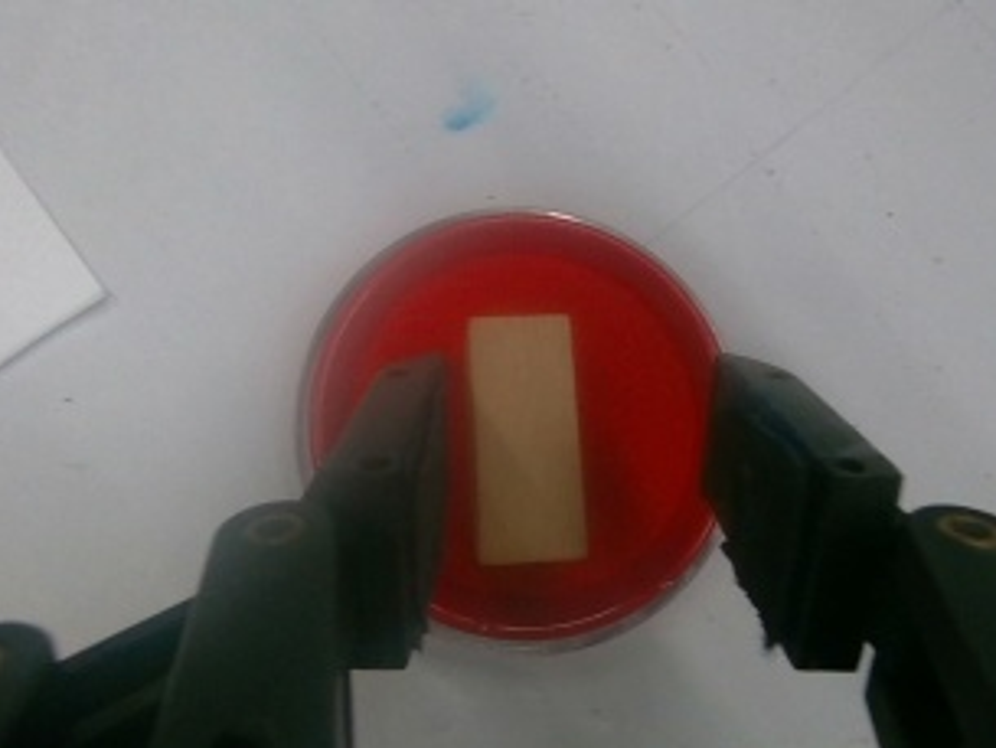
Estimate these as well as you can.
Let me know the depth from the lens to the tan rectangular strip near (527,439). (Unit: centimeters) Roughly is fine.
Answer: ~9 centimeters.
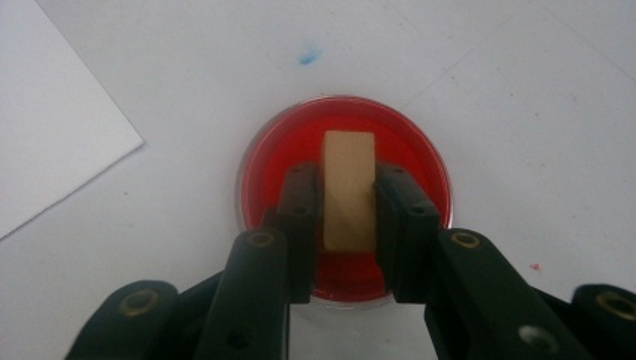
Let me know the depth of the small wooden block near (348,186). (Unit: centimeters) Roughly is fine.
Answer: ~9 centimeters.
